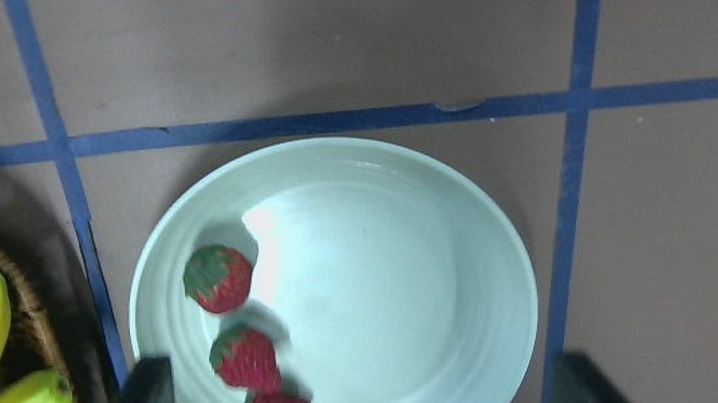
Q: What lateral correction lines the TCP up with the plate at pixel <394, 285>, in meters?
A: 0.025 to the right
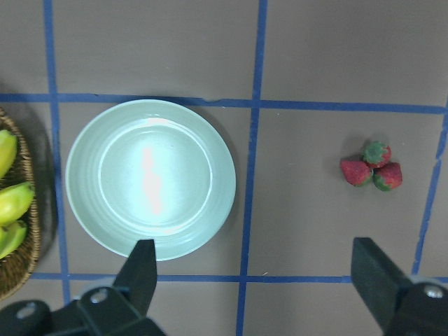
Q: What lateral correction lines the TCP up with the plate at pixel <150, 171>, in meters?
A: 0.114 to the left
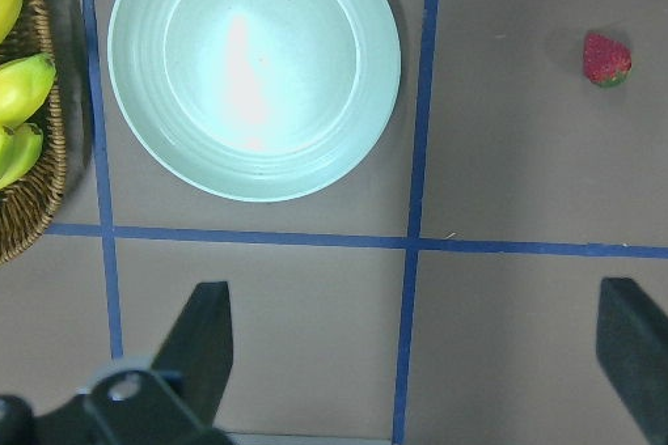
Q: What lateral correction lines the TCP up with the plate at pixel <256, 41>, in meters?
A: 0.097 to the left
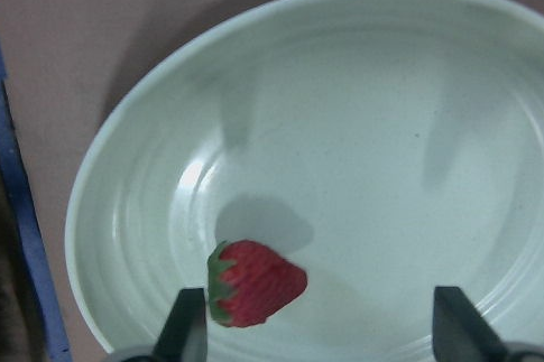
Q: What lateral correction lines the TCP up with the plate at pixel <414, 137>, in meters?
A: 0.033 to the right
